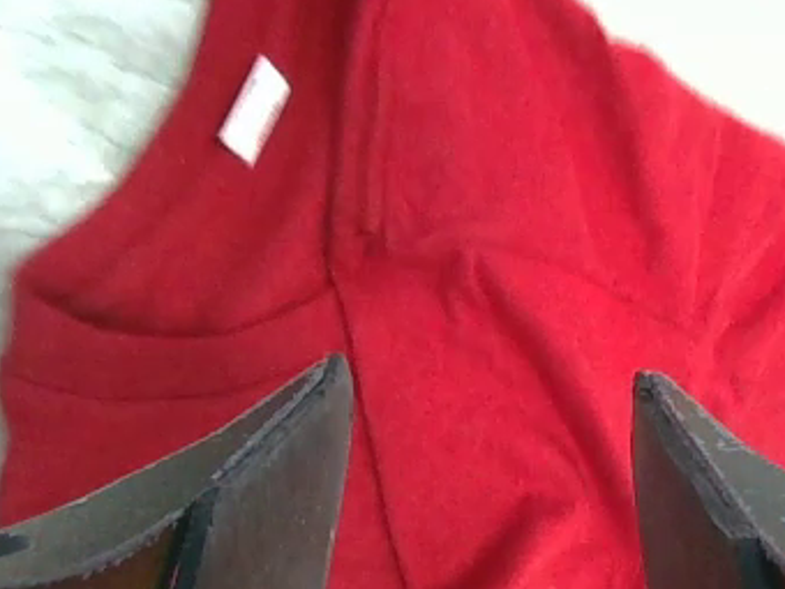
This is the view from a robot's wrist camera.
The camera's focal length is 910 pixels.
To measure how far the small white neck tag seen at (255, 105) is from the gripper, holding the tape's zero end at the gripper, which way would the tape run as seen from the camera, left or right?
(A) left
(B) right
(A)

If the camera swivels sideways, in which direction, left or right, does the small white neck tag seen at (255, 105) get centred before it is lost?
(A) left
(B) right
(A)

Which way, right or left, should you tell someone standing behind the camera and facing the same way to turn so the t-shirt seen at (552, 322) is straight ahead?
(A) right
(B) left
(A)

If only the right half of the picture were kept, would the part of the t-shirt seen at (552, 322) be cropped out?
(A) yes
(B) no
(B)

